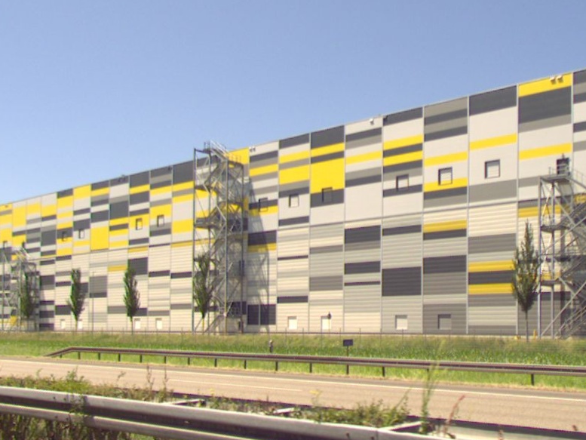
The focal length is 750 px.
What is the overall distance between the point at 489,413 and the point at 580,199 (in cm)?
6980

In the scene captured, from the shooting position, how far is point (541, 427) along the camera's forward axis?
11.7m

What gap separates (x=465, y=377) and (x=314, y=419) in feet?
61.0

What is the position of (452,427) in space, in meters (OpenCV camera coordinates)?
(2.53, 3.17, 11.46)

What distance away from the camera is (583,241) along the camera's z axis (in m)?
75.8

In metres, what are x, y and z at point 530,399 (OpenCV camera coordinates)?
(6.19, 4.51, 18.82)

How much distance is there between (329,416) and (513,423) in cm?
315

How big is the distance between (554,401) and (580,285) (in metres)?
62.9

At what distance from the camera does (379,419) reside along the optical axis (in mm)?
12688

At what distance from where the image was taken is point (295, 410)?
14218 millimetres

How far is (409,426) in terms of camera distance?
37.6 feet

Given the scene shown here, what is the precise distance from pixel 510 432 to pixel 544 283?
69.4m

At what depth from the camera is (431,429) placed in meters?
11.1

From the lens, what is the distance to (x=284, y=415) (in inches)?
513

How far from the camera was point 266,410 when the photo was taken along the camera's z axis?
45.5ft

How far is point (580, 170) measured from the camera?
79.3 meters

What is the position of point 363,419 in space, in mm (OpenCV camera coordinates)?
(1207, 3289, 12447)
